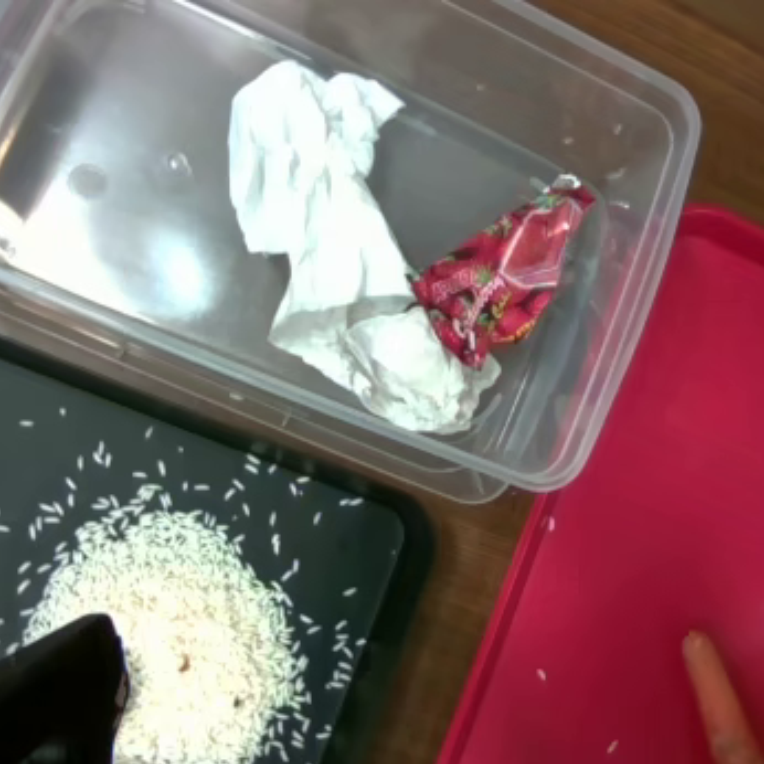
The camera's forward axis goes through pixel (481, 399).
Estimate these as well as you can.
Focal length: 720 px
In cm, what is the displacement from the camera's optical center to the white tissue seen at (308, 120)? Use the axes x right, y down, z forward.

(-8.0, -13.1, 33.4)

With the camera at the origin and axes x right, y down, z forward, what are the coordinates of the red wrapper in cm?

(0.3, -5.4, 35.4)

